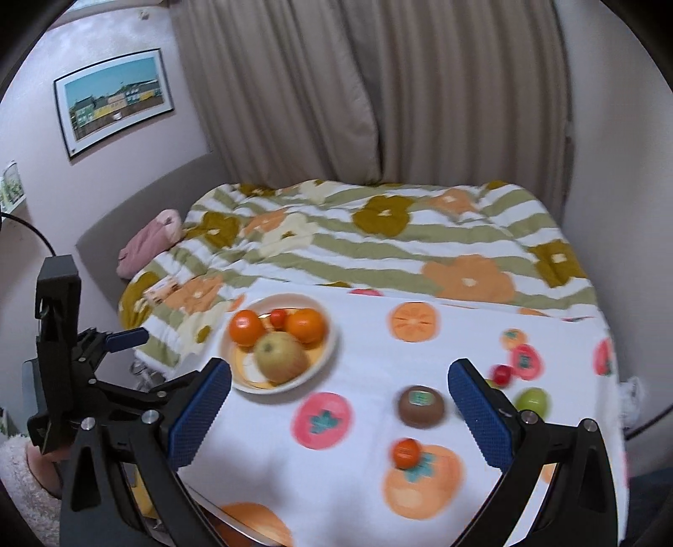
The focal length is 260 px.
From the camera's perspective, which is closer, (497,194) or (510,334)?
(510,334)

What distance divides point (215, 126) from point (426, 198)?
1.378m

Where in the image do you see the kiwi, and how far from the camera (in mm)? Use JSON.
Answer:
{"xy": [422, 406], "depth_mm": 258}

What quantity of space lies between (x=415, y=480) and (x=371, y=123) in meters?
1.205

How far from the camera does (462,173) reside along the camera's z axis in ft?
3.700

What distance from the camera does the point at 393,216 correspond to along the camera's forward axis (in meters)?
0.948

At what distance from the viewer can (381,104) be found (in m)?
0.994

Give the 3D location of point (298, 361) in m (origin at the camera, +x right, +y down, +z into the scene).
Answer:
(-0.051, 0.096, 0.325)

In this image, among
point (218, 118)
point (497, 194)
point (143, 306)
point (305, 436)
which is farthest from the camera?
point (218, 118)

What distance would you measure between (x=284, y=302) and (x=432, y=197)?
931 mm

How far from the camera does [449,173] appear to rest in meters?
1.159

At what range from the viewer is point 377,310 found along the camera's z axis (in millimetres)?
429

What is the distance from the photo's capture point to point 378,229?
3.105 feet

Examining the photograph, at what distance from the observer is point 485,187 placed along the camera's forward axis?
0.994m

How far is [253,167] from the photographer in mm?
1489

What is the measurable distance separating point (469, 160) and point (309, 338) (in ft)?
4.023

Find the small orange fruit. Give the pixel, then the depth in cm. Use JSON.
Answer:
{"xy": [406, 453], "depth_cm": 22.7}

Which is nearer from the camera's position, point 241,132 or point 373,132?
point 373,132

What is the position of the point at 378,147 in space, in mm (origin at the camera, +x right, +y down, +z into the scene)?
(203, -688, 1119)
